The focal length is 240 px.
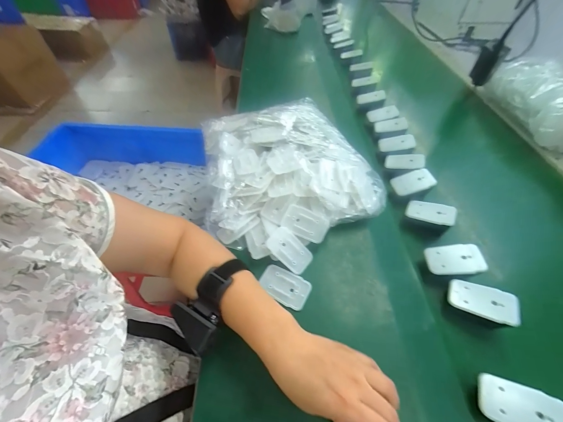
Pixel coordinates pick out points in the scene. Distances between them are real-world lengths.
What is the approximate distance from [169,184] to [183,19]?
1.66m

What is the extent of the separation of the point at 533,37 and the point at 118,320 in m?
1.23

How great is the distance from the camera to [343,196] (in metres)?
0.39

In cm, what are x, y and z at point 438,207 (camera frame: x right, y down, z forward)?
(25.2, -0.6, 39.1)

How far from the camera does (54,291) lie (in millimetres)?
172

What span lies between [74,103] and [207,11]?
4.016 ft

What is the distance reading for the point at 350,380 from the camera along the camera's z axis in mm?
225

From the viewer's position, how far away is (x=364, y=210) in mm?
389

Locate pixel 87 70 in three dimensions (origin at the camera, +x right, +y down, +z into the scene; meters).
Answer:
(-1.379, -1.001, 1.735)

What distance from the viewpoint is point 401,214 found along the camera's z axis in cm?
43.8

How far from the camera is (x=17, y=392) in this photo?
0.529 feet

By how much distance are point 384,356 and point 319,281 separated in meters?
0.12

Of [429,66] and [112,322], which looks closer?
[112,322]

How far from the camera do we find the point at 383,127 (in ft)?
1.79

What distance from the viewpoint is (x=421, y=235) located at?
41.0cm

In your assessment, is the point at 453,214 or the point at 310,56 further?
the point at 310,56

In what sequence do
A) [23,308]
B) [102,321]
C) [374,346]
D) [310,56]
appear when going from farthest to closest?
[310,56]
[374,346]
[102,321]
[23,308]

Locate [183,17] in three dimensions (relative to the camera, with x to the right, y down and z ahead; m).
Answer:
(-0.683, -1.344, 1.694)

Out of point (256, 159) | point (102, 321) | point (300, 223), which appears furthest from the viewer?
point (256, 159)

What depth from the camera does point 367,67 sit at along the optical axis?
0.69 m

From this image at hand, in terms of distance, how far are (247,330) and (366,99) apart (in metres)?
0.59

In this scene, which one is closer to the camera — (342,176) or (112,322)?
(112,322)

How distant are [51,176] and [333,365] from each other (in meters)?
0.29
